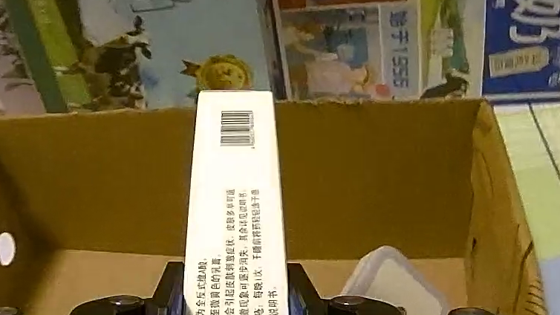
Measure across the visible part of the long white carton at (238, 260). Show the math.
Real size: about 2.4 cm
Edge pixels: (184, 260), (287, 260)
Size in the image = 287 - 184 = 103 px
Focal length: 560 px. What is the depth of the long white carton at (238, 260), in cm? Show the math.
Distance from the camera = focal length * real size / size in the image = 560 * 2.4 / 103 = 13.0 cm
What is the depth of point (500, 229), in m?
0.22
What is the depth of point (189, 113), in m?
0.31
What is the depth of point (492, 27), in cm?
42.2
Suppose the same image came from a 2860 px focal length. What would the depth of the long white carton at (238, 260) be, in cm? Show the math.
Distance from the camera = focal length * real size / size in the image = 2860 * 2.4 / 103 = 66.6 cm
